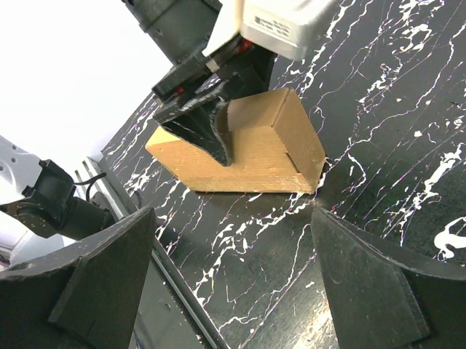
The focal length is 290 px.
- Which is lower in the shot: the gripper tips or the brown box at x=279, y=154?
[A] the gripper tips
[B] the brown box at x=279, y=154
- A
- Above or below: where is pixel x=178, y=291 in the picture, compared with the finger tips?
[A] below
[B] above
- A
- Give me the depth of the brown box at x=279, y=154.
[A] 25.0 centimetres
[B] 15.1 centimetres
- A
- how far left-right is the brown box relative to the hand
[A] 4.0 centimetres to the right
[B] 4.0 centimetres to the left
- A
